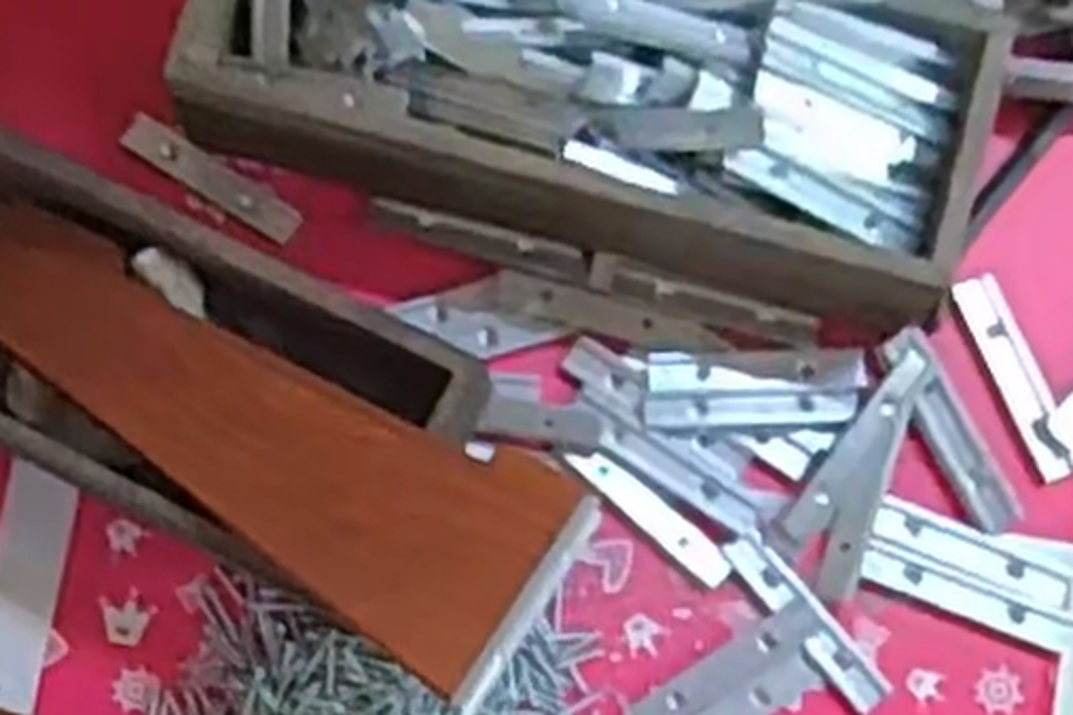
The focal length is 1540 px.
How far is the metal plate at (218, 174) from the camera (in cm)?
60.0
